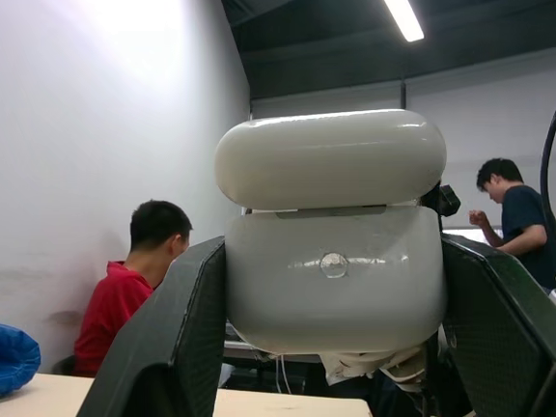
Is the distance from the camera to the white case at pixel (332, 246) smaller than the distance from the camera to point (506, 314)?
A: No
B: Yes
A: No
How far does point (266, 192) lie from the point of view of this shot?
A: 89 millimetres
B: 43 millimetres
C: 184 millimetres
D: 384 millimetres
A: 89 millimetres
Estimate how far from the lens point (337, 176) is.
A: 296 millimetres
B: 85 millimetres
C: 552 millimetres
D: 159 millimetres
B: 85 millimetres
Estimate depth: point (260, 129).
A: 142 millimetres
B: 88 millimetres
B: 88 millimetres
From this vantage point, how far off is point (321, 225)?
A: 357 millimetres
B: 92 millimetres
C: 181 millimetres
D: 704 millimetres
B: 92 millimetres
camera to point (428, 291) distance pls
A: 83 millimetres
B: 119 millimetres
C: 169 millimetres
A: 83 millimetres
